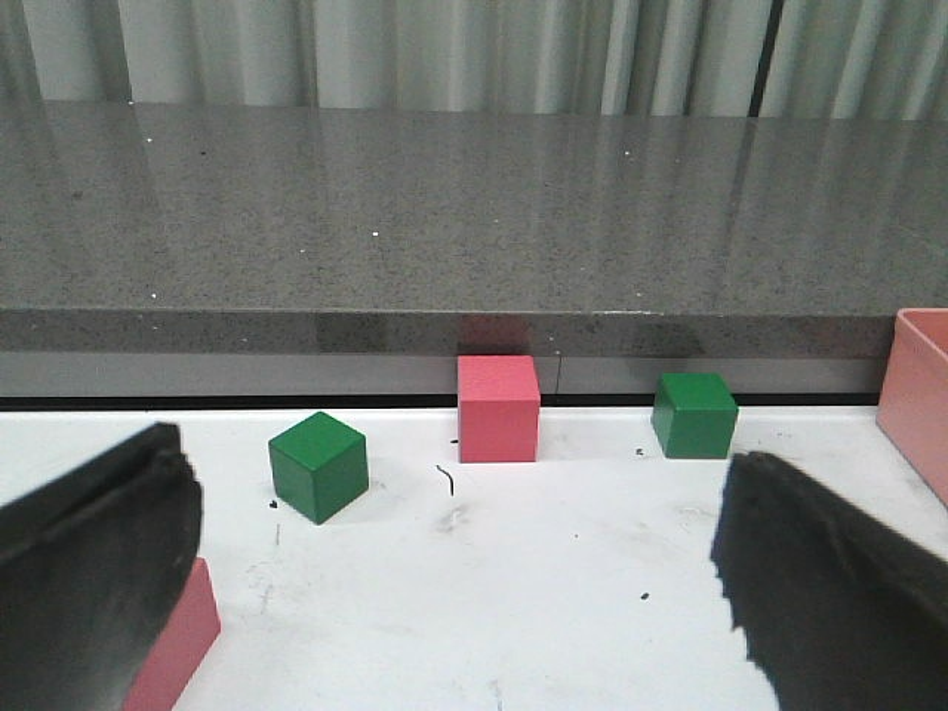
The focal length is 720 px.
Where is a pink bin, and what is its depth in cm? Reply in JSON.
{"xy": [913, 403], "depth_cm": 55.4}
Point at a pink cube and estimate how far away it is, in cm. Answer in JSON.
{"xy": [498, 391], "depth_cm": 53.5}
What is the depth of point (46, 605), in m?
0.070
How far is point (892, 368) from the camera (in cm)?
57.8
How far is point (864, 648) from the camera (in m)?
0.073
